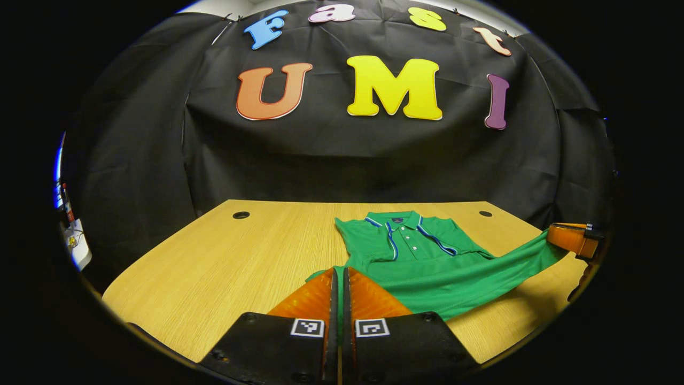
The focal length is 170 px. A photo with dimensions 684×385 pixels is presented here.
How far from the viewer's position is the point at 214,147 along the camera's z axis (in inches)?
22.33

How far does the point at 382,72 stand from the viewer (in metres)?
0.48

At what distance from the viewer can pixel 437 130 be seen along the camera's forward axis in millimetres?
529

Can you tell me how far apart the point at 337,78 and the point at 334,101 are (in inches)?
4.85

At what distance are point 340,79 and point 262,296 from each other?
2.512 feet

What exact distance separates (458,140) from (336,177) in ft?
1.73

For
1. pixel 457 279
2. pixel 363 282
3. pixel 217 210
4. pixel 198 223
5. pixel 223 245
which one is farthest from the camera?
pixel 217 210

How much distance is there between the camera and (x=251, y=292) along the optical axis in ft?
0.66

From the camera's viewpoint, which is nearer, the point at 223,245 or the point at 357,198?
the point at 223,245

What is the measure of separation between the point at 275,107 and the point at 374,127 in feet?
1.26

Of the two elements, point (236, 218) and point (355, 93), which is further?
point (355, 93)

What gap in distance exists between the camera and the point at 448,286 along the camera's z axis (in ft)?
0.66

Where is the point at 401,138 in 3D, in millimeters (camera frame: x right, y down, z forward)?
(218, -232, 557)

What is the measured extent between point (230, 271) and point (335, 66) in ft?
2.68

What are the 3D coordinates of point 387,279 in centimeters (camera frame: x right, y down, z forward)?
(7.6, 15.6, 24.1)

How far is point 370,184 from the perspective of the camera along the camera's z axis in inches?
24.68

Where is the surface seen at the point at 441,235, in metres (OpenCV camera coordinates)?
(0.246, 0.110, 0.357)

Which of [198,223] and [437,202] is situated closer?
[198,223]

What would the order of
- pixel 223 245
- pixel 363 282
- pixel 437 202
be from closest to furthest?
pixel 363 282 < pixel 223 245 < pixel 437 202

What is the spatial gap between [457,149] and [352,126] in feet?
1.42

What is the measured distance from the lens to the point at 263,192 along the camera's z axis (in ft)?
2.12

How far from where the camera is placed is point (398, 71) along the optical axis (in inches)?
18.41

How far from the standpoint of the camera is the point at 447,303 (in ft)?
0.54
